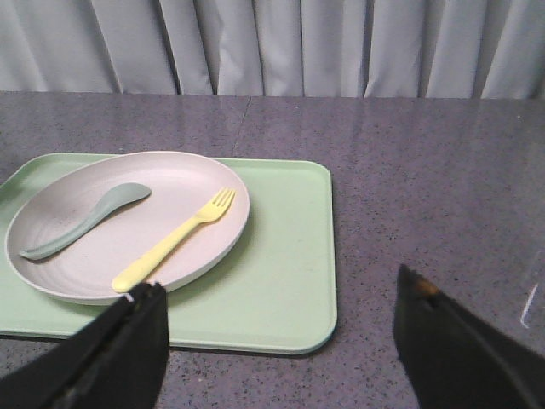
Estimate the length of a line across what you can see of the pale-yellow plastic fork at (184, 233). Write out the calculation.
Real size ≈ 15.6 cm
Edge pixels: (115, 291), (234, 192)
Size in pixels = √((234 − 115)² + (291 − 192)²) = 155 px
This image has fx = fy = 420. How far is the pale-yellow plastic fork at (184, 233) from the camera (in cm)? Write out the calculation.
Depth = focal length × real size / size in pixels = 420 × 15.6 / 155 = 42.3 cm
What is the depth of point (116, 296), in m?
0.33
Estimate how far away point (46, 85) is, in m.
0.77
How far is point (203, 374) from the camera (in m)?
0.30
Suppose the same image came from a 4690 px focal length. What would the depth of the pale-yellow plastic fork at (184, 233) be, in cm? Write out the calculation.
Depth = focal length × real size / size in pixels = 4690 × 15.6 / 155 = 472.0 cm
